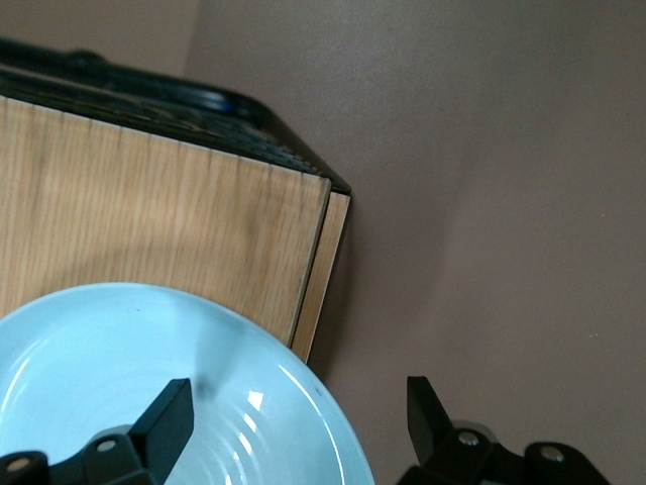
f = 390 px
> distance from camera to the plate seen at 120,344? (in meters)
About 0.152 metres from the camera.
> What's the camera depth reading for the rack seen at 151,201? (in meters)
Maybe 0.154 metres.
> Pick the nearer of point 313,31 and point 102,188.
Point 102,188, it seems.
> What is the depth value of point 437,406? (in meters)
Point 437,406 sits about 0.125 metres away.
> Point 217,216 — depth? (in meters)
It's 0.152 metres away.
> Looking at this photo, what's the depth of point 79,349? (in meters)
0.154 metres from the camera.
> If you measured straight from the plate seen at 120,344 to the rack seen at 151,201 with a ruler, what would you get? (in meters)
That's roughly 0.057 metres.
